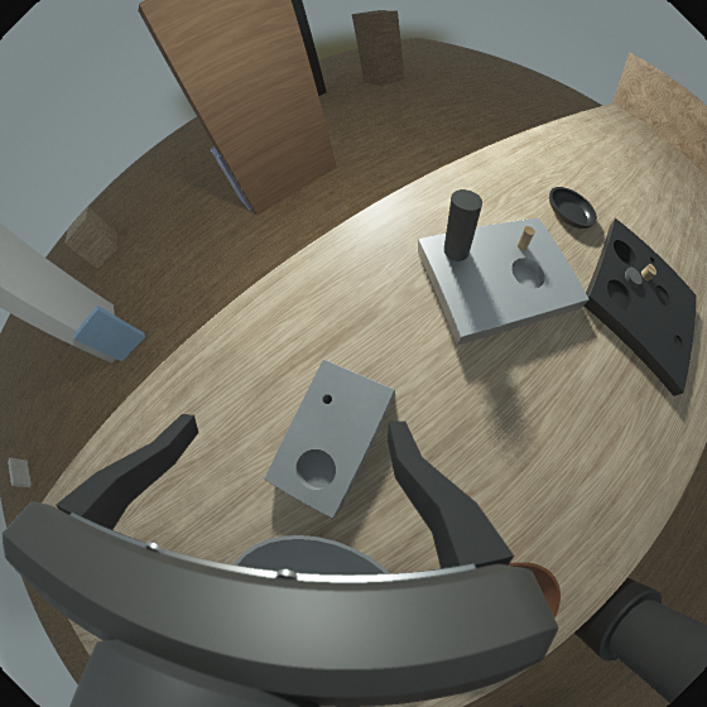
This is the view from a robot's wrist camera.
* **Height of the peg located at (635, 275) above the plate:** 0.008 meters
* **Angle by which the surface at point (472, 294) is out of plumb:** 90 deg
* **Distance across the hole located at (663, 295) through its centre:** 0.028 meters
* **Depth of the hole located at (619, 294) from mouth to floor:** 0.007 meters
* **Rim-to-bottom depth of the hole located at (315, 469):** 0.012 meters
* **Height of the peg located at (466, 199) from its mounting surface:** 0.066 meters
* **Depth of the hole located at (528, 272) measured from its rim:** 0.012 meters
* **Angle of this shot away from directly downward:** 21 deg
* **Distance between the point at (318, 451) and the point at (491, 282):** 0.207 meters
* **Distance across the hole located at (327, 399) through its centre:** 0.008 meters
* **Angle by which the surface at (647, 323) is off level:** 0 deg
